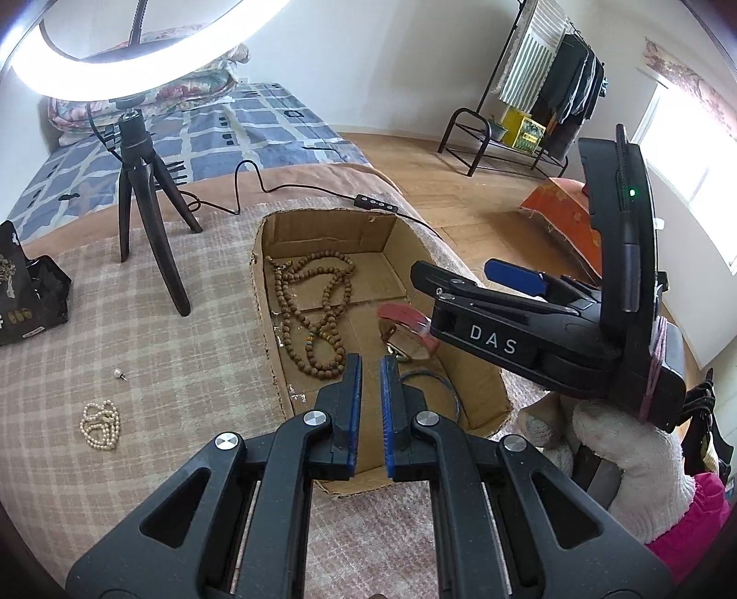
Determine whether the spot at pixel (266, 381) is located at a distance greater than 110 mm from the camera. True or false?

true

how far between the spot at pixel (450, 179) and the spot at pixel (509, 382)
(Unit: mm) Tell me briefly.

Around 1395 mm, point to point.

For this image, determine the depth of the spot at pixel (509, 382). (Unit: mm) Tell me briefly.

288 mm or so.

How much distance separates the camera from the spot at pixel (572, 371)? (Unit: mm) Tell me briefly.

Depth: 80 mm.

Quick check: how far is the spot at pixel (572, 371) from the spot at pixel (296, 408)? (Unit: mm) Tell me briefly.

Roughly 199 mm.

How far away from the viewer does the spot at pixel (450, 179) sit? (Unit: mm) Tell me briefly.

It's 1450 mm away.

Tell me the distance between the spot at pixel (589, 347) and the spot at pixel (374, 97). (Unit: mm) Tell me briefly.

Roughly 1818 mm in a straight line.

